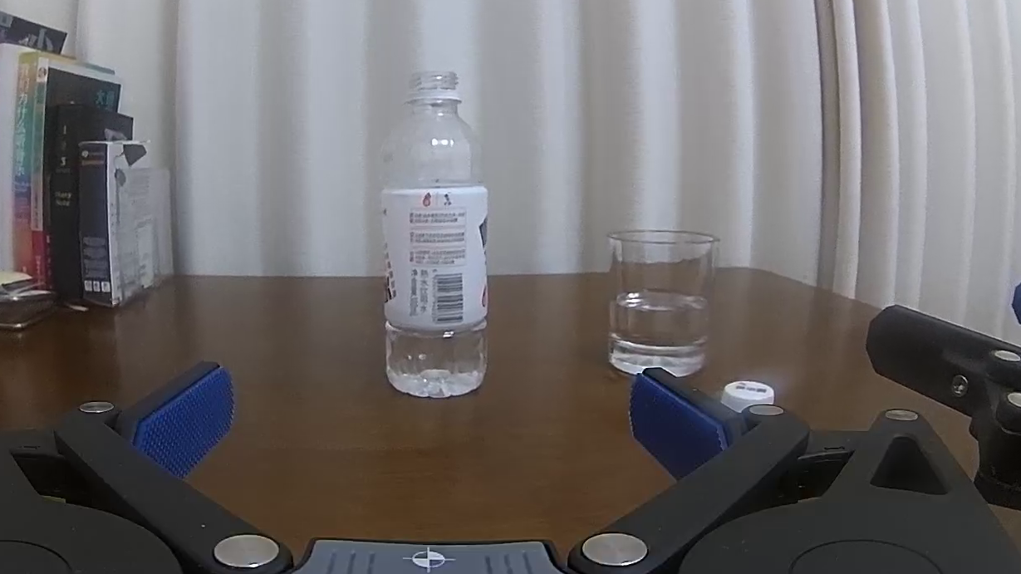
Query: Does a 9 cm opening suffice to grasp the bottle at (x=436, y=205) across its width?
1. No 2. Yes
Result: 2
